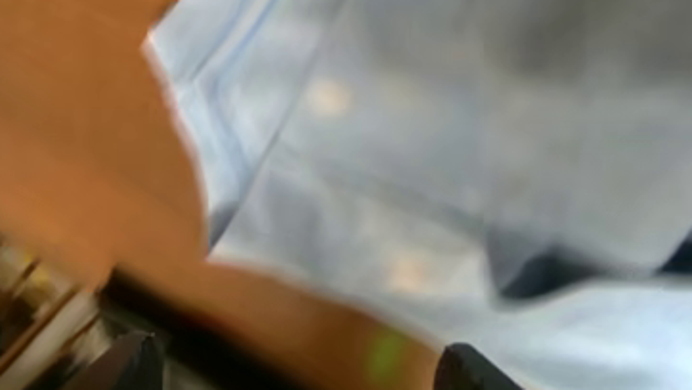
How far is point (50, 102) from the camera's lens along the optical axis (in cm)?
25.5

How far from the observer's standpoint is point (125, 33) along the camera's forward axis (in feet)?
0.656

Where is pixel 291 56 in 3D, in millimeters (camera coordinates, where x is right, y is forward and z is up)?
(-15, 171, 39)

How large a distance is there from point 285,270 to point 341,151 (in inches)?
2.83

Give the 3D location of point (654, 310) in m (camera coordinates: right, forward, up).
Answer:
(0.077, 0.163, -0.029)

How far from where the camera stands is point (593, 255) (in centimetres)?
17.3

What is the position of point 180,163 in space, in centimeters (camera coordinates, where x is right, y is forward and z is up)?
(-6.5, 23.8, 1.2)

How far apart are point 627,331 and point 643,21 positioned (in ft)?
0.287

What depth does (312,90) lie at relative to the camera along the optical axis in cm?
17.7

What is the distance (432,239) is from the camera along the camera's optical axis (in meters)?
0.198

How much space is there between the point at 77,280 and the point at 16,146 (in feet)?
0.385

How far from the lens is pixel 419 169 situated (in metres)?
0.182

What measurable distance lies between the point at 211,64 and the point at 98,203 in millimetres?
141

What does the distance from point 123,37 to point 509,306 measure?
15.2 centimetres

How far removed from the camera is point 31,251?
1.293 feet

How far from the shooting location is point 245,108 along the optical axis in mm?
195

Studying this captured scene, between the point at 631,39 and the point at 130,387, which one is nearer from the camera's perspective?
the point at 130,387

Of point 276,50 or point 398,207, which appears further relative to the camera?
point 398,207

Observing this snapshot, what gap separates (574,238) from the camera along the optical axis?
172 mm

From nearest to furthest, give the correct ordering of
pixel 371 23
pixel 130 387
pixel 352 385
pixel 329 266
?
pixel 130 387 → pixel 371 23 → pixel 329 266 → pixel 352 385

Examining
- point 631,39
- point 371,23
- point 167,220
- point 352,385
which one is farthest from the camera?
point 352,385

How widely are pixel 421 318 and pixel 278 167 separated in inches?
2.83

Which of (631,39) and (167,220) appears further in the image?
(167,220)
